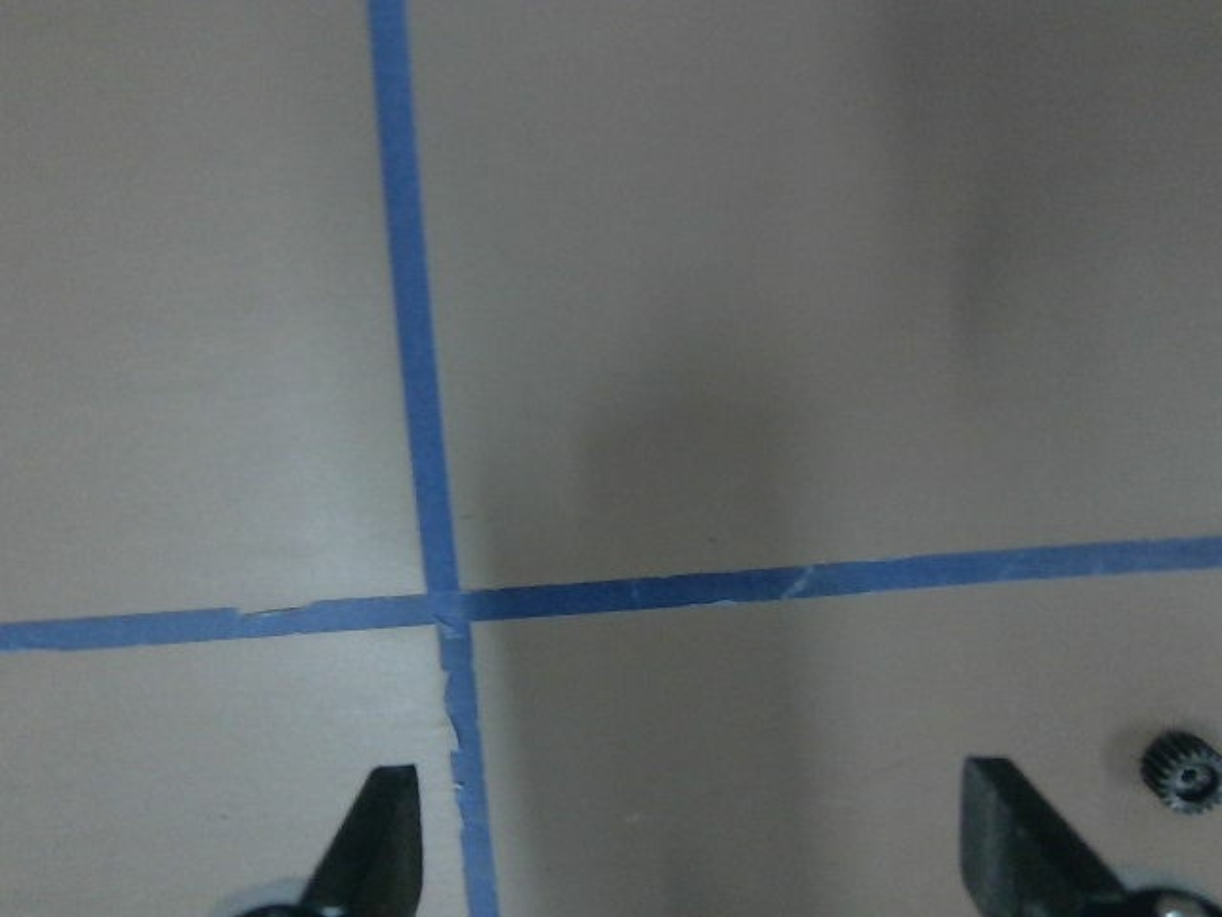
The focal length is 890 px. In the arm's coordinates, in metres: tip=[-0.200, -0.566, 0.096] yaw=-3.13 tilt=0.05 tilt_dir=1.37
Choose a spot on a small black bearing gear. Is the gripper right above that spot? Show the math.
Small black bearing gear: pixel (1180, 768)
Where the gripper would land: (663, 599)
Offset right in the image ≈ 0.154 m
Offset up in the image ≈ -0.054 m
Image right, in the arm's axes = (cos(yaw), sin(yaw)) = (cos(-3.13), sin(-3.13)) = (-1.000, -0.012)
Image up, in the arm's axes = (-sin(yaw), cos(yaw)) = (0.012, -1.000)
Move = offset right × image right + offset up × image up = 0.154 × (-1.000, -0.012) + (-0.054) × (0.012, -1.000) = (-0.155, 0.052) m
New position = tip + move = (-0.200, -0.566) + (-0.155, 0.052) = (-0.355, -0.514) m
Length of the move = √((-0.155)² + 0.052²) = 0.163 m
Lined up (within 0.02 m)? 0.163 ≥ 0.02, so no
